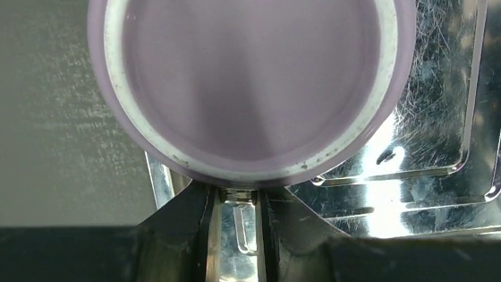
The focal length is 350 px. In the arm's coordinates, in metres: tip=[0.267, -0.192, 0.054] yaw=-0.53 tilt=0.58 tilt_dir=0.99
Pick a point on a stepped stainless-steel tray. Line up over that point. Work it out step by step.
Stepped stainless-steel tray: pixel (428, 175)
Spot straight below the gripper: (239, 167)
Offset right in the picture ≈ 0.108 m
Offset up in the picture ≈ -0.026 m
Picture right, in the arm's axes = (cos(yaw), sin(yaw)) = (cos(-0.53), sin(-0.53)) = (0.863, -0.506)
Picture up, in the arm's axes = (-sin(yaw), cos(yaw)) = (0.506, 0.863)
Move = offset right · picture right + offset up · picture up = 0.108 · (0.863, -0.506) + (-0.026) · (0.506, 0.863) = (0.080, -0.077) m
Goal = tip + move = (0.267, -0.192) + (0.080, -0.077) = (0.347, -0.269) m
Length of the move = √(0.080² + (-0.077)²) = 0.111 m
Lined up before moving (within 0.02 m)? 0.111 ≥ 0.02, so no
